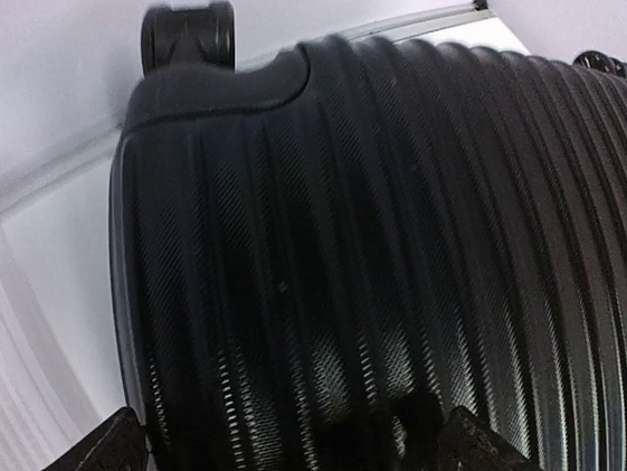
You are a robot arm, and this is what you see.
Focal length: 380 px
The real-world distance between the point at column 328, row 199 and the point at column 77, row 46 is approximately 27.8 centimetres.
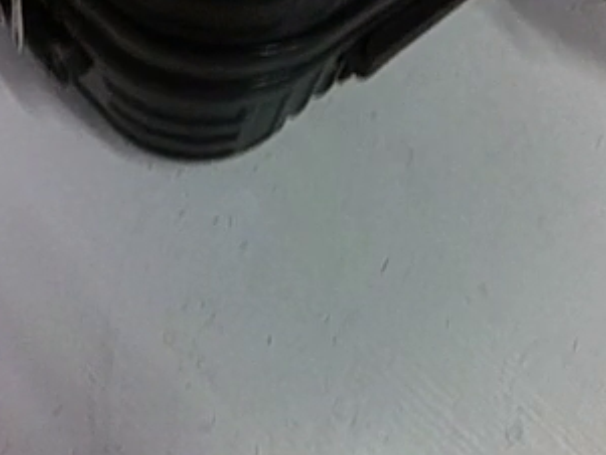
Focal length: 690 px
The real-world distance between the point at column 63, row 9 and the point at column 315, row 443 is approximately 21.9 centimetres.
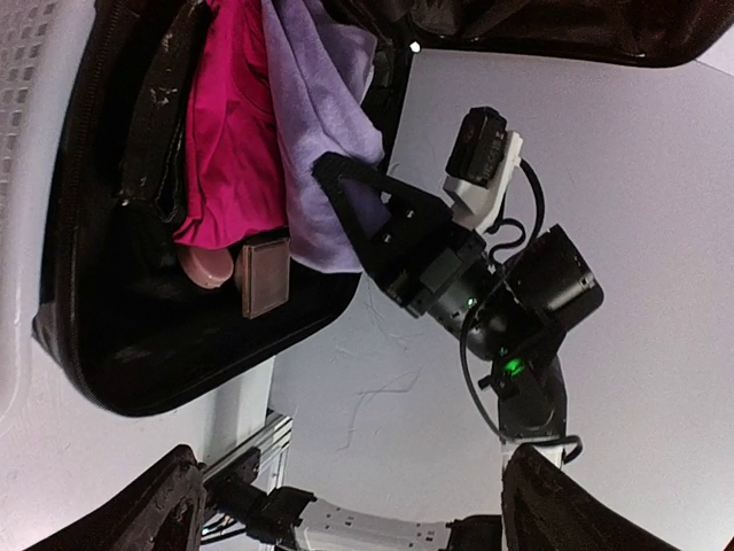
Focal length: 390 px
The real-world distance between the point at column 193, row 471 and the point at column 442, row 71 is approximately 58.0 centimetres.
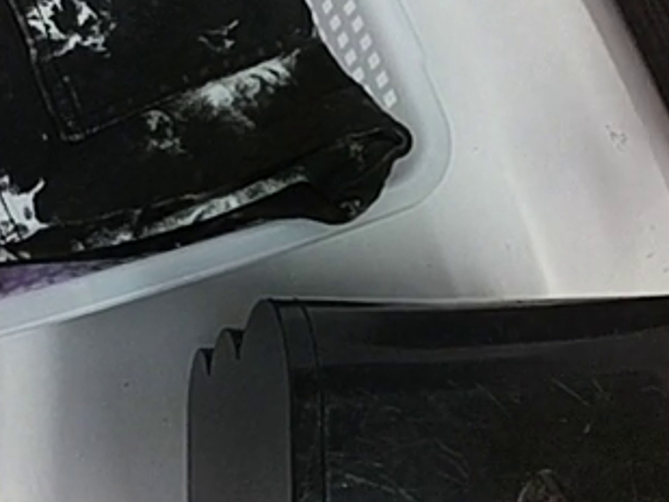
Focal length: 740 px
The real-world distance between the point at column 581, row 204 and the point at column 85, row 29 is approximately 33.6 centimetres.
